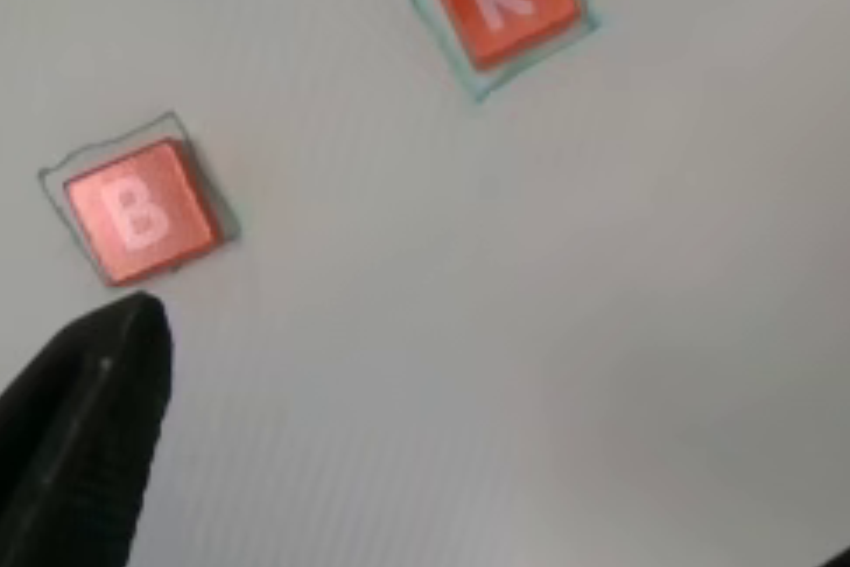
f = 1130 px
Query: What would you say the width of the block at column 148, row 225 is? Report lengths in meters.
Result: That'd be about 0.033 m.
